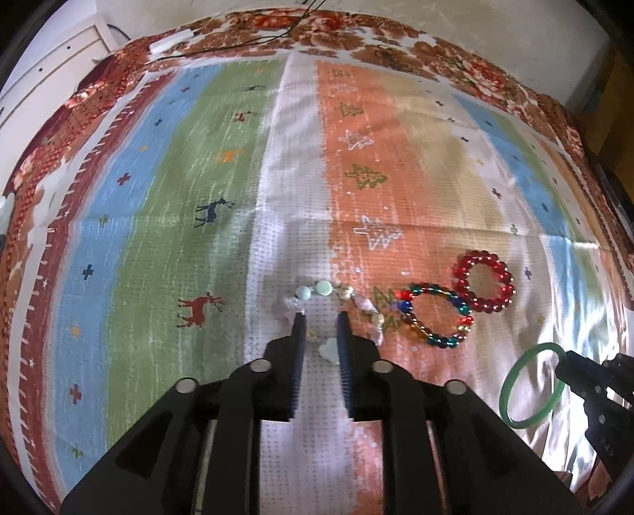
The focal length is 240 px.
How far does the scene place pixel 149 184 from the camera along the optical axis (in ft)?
0.647

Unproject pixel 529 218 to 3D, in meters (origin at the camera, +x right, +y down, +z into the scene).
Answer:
(0.295, -0.061, 0.248)

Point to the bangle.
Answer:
(529, 386)

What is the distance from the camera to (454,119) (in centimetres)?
33.5

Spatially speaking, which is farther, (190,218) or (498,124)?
(498,124)

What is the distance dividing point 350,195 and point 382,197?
1.28 inches

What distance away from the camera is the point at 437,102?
355 mm

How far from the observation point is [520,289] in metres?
0.198

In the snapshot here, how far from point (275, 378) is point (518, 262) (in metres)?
0.283

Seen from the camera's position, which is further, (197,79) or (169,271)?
(197,79)

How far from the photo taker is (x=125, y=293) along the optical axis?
149 millimetres

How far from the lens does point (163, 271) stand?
0.533ft

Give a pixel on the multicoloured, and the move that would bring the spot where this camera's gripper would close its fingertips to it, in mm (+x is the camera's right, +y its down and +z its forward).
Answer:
(436, 313), offset (94, 7, 49)

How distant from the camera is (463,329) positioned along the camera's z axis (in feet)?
0.571

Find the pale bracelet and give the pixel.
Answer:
(325, 291)

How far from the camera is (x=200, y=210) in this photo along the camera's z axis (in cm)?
19.0

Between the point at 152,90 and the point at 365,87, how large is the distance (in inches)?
15.74

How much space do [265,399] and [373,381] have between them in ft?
0.115

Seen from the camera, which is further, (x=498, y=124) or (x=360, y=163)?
(x=498, y=124)

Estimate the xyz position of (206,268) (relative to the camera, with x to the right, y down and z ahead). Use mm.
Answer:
(-86, 5, 169)
